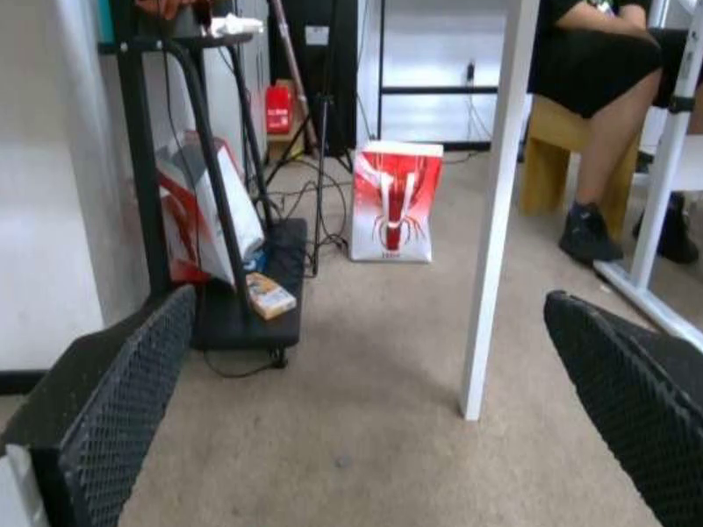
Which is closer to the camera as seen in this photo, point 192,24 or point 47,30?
point 47,30

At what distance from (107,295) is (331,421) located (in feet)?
1.822

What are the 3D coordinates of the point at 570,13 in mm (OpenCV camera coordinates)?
(790, -677, 1580)

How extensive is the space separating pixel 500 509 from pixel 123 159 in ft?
3.330

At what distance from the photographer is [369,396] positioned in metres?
0.990

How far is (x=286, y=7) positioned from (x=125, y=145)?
73.09 inches

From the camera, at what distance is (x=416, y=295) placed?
1373 mm

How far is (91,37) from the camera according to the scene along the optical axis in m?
0.885

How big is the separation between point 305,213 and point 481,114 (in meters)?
1.564

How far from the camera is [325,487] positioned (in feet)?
2.581

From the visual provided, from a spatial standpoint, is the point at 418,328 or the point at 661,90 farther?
the point at 661,90

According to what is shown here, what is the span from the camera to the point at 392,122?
2.880 metres

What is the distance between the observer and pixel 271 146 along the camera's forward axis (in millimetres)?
2512

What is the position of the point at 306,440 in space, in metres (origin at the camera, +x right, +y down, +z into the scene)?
(-0.092, 0.277, 0.876)

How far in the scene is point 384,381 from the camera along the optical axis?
3.403 feet

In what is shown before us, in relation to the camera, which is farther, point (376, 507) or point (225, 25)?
point (225, 25)

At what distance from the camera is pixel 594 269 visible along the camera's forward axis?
1.538m

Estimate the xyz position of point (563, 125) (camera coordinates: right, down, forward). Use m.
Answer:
(0.843, -0.411, 1.738)

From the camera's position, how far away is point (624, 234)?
5.897ft

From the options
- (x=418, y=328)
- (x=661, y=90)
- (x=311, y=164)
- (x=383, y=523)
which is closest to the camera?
(x=383, y=523)

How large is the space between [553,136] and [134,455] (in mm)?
1971

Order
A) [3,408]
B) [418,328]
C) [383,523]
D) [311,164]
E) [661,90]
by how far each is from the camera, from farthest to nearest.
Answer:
1. [311,164]
2. [661,90]
3. [418,328]
4. [3,408]
5. [383,523]

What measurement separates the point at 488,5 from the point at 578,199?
4.898 ft
